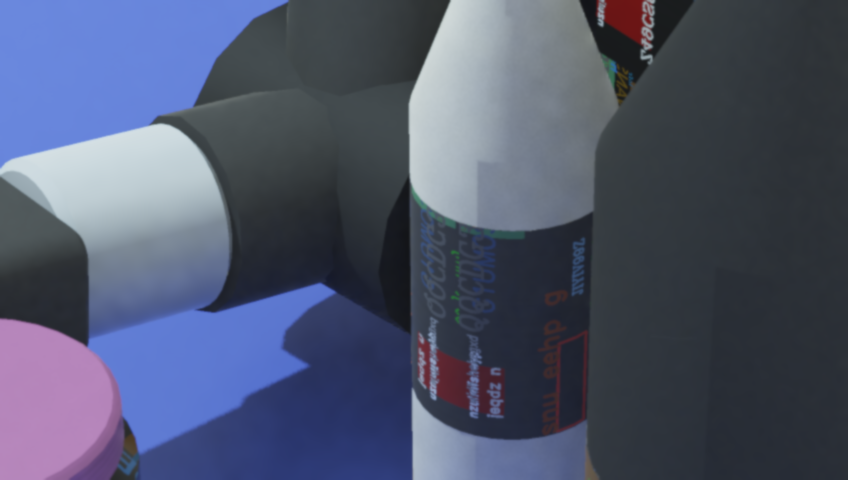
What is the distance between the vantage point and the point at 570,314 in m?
0.895

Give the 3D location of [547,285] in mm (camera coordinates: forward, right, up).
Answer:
(885, 35, -13)

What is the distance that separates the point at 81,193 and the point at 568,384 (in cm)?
15.3

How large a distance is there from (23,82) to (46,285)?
29.8cm

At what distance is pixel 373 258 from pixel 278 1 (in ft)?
0.975

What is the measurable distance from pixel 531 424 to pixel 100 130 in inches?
11.16

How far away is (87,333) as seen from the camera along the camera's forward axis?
892 millimetres

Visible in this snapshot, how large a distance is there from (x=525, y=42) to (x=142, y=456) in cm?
20.9

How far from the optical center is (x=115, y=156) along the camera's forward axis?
2.994ft

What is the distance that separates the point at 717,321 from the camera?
2.165 ft

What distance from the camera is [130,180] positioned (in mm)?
907

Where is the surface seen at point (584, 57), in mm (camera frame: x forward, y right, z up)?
(863, 45, 51)

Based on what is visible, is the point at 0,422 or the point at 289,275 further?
the point at 289,275

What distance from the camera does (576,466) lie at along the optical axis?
0.930 meters

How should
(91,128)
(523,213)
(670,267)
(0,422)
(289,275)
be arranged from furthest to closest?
(91,128)
(289,275)
(523,213)
(0,422)
(670,267)

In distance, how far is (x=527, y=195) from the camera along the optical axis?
2.841 ft

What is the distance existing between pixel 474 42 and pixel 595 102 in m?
0.040

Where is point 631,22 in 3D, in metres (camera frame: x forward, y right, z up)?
(0.935, 0.063, 0.066)

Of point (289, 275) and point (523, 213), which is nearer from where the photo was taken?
point (523, 213)

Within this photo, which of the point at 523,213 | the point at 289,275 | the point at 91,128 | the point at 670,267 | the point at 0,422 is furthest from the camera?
the point at 91,128

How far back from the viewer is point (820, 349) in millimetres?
659

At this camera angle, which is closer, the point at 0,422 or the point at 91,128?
the point at 0,422

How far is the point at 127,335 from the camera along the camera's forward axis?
1027 mm
